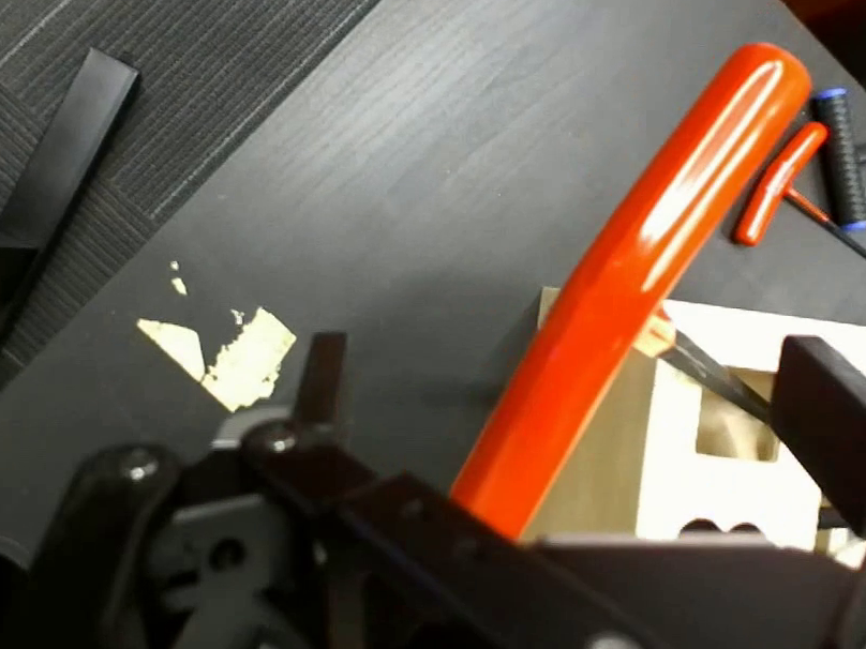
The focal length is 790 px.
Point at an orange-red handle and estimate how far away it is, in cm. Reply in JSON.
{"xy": [775, 183], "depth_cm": 42.4}
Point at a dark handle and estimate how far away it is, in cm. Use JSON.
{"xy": [832, 100], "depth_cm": 43.0}
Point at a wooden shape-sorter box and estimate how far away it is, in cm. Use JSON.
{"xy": [680, 467], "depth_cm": 28.8}
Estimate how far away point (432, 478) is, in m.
0.41
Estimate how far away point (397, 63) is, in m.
0.40
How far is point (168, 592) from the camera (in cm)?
10.6
